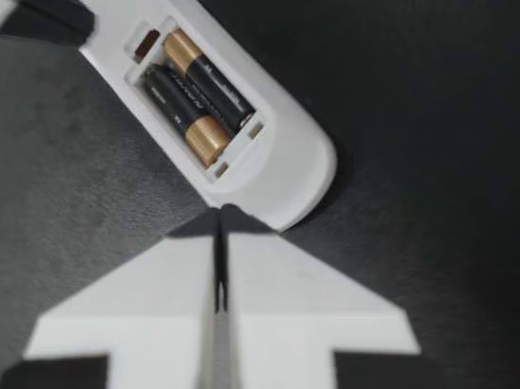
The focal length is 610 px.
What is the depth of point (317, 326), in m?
0.07
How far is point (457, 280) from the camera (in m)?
0.21
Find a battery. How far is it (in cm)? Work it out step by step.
Location: (214, 89)
Edges: (193, 91), (218, 69)
Apparent span = sqrt((218 - 193)^2 + (91 - 69)^2) = 33 px
Actual span ≈ 1.3 cm
Depth = focal length * actual span / apparent span = 610 * 1.3 / 33 = 24.0 cm
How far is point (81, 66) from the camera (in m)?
0.30
